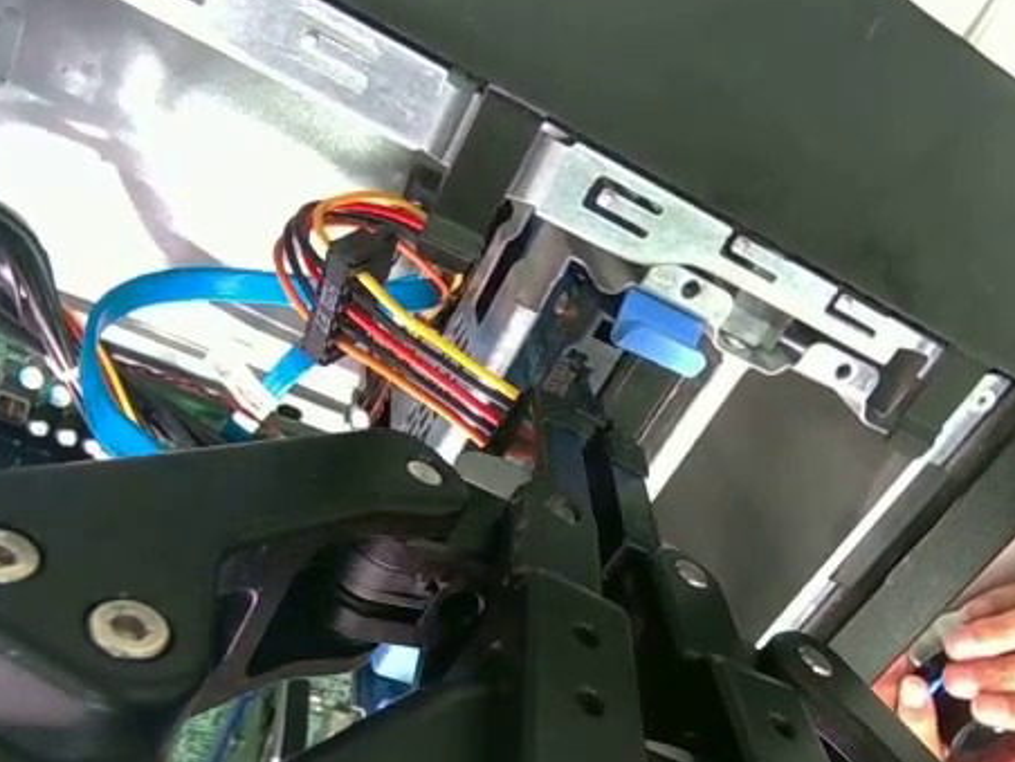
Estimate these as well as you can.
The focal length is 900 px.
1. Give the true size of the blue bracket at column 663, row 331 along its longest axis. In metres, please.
0.018
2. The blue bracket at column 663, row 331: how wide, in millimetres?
11
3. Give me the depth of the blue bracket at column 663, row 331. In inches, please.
6.1
